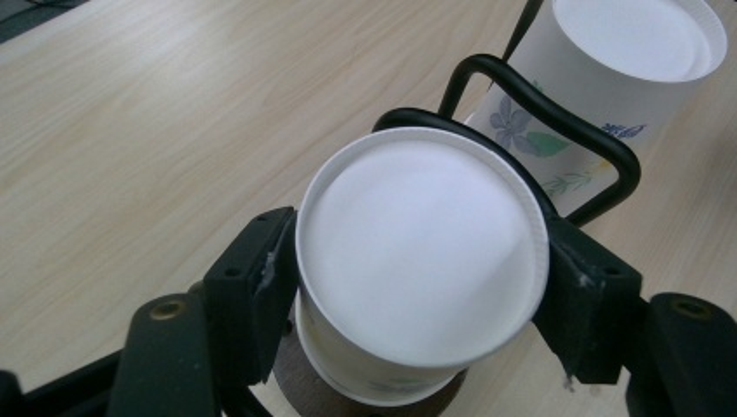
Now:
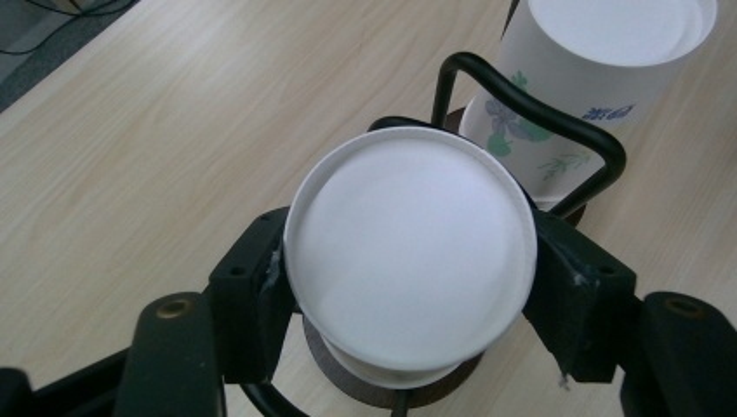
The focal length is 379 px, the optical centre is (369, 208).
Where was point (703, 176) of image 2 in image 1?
[669, 219]
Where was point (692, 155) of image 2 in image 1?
[660, 199]
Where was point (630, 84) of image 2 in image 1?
[648, 100]
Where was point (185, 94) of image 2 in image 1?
[159, 84]
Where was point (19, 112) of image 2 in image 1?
out of view
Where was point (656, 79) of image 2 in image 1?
[672, 98]
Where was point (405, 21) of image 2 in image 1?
[397, 43]
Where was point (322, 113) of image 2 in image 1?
[306, 121]
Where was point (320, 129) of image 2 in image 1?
[303, 136]
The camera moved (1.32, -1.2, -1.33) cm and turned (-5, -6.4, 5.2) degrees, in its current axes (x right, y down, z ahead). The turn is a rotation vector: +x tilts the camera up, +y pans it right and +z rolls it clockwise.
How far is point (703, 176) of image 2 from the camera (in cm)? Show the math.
Match in image 1: (669, 219)
Lens distortion: small
Without the rotation = (669, 219) rotated by (5, 6.4, -5.2) degrees = (745, 153)
Shift in x = 745 - 703 = 42 px
Pixels from centre = 745 - 369 = 376 px
Depth = (focal length * move right - pixels from centre * move ahead) / shift = (379 * 1.32 - 376 * (-1.33)) / 42 = (500.28 - (-500.08)) / 42 = 1000.36 / 42 = 23.8 cm
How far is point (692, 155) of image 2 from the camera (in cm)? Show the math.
Match in image 1: (660, 199)
Lens distortion: small
Without the rotation = (660, 199) rotated by (5, 6.4, -5.2) degrees = (733, 132)
Shift in x = 733 - 692 = 41 px
Pixels from centre = 733 - 369 = 364 px
Depth = (focal length * move right - pixels from centre * move ahead) / shift = (379 * 1.32 - 364 * (-1.33)) / 41 = (500.28 - (-484.12)) / 41 = 984.4 / 41 = 24.0 cm
